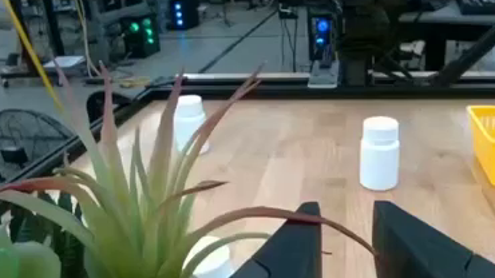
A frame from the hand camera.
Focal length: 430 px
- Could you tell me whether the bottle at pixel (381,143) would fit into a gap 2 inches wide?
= yes
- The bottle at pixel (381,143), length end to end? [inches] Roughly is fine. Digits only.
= 3
